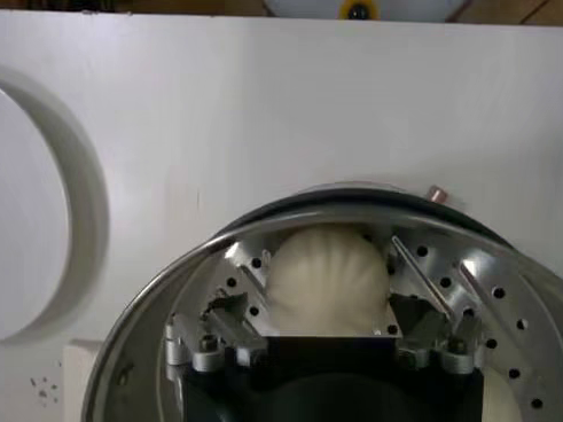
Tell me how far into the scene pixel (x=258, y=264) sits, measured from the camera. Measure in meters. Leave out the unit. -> 0.255
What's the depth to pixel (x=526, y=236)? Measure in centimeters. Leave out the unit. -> 35.7
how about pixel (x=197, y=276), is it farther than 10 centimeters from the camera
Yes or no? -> yes
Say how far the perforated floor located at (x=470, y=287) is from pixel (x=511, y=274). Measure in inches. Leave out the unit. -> 1.0
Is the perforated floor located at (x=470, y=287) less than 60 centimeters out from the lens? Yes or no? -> yes
